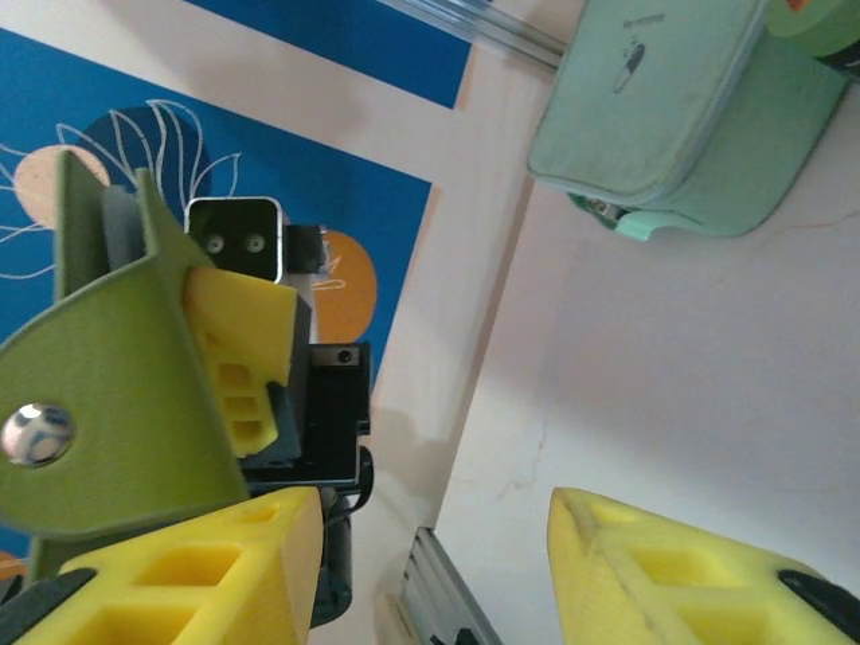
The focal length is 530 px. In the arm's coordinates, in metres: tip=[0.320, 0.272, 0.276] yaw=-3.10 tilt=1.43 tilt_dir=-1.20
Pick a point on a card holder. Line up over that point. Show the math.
Card holder: pixel (108, 390)
Where the gripper would land: right of the picture
Gap right in the picture ~ -0.004 m
Gap up in the picture ~ 0.012 m
Picture right, in the arm's axes = (cos(yaw), sin(yaw)) = (cos(-3.10), sin(-3.10)) = (-0.999, -0.042)
Picture up, in the arm's axes = (-sin(yaw), cos(yaw)) = (0.042, -0.999)
Move = gap right * picture right + gap up * picture up = -0.004 * (-0.999, -0.042) + 0.012 * (0.042, -0.999) = (0.005, -0.012) m
New position = tip + move = (0.320, 0.272) + (0.005, -0.012) = (0.325, 0.260) m
Distance to move = sqrt(0.005**2 + (-0.012)**2) = 0.013 m
Lined up already (within 0.02 m)? 0.013 < 0.02, so yes
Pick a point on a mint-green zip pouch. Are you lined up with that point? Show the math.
Mint-green zip pouch: pixel (672, 121)
Where the gripper would land: right of the picture
Gap right in the picture ~ 0.000 m
Gap up in the picture ~ 0.290 m
Picture right, in the arm's axes = (cos(yaw), sin(yaw)) = (cos(-3.10), sin(-3.10)) = (-0.999, -0.042)
Picture up, in the arm's axes = (-sin(yaw), cos(yaw)) = (0.042, -0.999)
Move = gap right * picture right + gap up * picture up = 0.000 * (-0.999, -0.042) + 0.290 * (0.042, -0.999) = (0.012, -0.290) m
New position = tip + move = (0.320, 0.272) + (0.012, -0.290) = (0.332, -0.018) m
Distance to move = sqrt(0.012**2 + (-0.290)**2) = 0.290 m
Lined up (within 0.02 m)? 0.290 >= 0.02, so no
